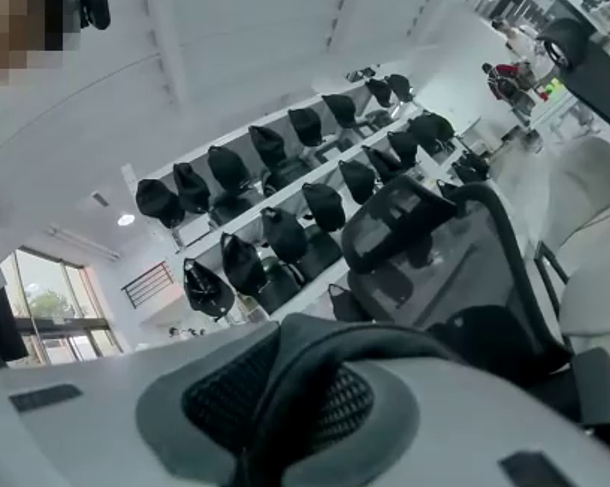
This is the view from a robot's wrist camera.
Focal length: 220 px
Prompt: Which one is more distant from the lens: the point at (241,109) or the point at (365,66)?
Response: The point at (365,66).

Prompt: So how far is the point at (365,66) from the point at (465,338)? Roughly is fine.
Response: 359 centimetres.

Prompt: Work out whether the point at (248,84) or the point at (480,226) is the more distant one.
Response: The point at (248,84).

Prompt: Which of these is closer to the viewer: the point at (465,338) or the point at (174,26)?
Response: The point at (465,338).

